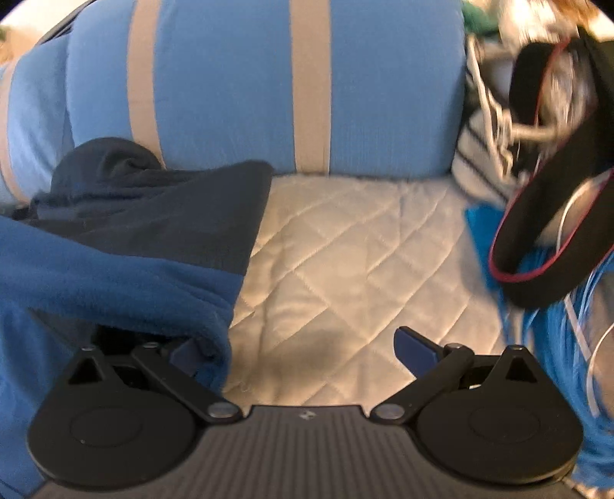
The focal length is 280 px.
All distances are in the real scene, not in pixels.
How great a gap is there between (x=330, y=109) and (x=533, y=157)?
236 mm

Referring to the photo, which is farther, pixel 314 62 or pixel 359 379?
pixel 314 62

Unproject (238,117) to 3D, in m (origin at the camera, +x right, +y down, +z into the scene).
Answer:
(-0.075, -0.160, 0.289)

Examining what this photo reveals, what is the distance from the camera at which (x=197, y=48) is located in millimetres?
241

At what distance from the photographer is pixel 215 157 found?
12.50 inches

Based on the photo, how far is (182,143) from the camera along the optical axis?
30.6 centimetres

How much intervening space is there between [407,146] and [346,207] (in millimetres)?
110

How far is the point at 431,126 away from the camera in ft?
0.93

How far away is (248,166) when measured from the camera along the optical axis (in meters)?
0.27

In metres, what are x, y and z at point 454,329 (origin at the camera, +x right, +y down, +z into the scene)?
(0.124, 0.059, 0.208)

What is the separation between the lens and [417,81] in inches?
10.00

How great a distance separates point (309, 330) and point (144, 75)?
1.140 ft

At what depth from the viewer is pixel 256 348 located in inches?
8.03

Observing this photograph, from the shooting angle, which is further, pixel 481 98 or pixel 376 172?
pixel 376 172

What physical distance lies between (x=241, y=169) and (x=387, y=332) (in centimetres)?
19.4

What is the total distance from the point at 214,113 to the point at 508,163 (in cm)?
33.6

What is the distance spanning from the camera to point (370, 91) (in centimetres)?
26.5

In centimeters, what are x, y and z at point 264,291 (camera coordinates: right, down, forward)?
(-3.4, 2.7, 23.4)

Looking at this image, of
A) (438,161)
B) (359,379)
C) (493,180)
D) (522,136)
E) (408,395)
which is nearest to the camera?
(408,395)

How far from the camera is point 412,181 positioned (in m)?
0.33

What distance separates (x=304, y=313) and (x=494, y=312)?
6.77 inches

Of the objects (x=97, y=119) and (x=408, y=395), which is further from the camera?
(x=97, y=119)

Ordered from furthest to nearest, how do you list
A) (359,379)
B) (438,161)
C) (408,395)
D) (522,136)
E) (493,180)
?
1. (438,161)
2. (493,180)
3. (522,136)
4. (359,379)
5. (408,395)
